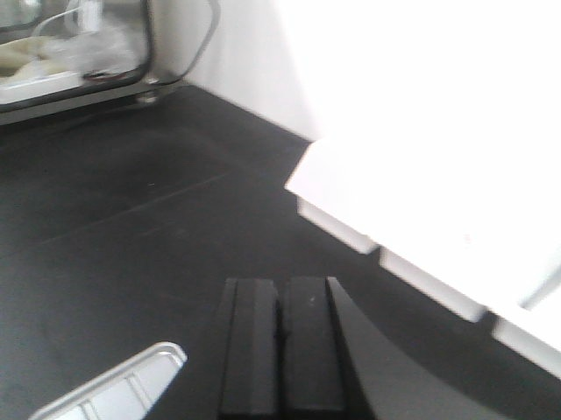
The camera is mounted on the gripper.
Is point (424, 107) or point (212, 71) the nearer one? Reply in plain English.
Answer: Pretty sure it's point (424, 107).
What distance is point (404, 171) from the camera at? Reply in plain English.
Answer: Approximately 76.2 centimeters.
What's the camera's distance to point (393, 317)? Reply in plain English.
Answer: About 53.0 centimeters.
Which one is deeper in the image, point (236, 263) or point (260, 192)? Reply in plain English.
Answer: I think point (260, 192).
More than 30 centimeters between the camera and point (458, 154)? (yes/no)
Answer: yes
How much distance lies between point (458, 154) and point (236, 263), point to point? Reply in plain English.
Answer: Looks like 38.2 centimeters.
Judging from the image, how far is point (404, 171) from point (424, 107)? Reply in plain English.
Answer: Roughly 11.6 centimeters in a straight line.
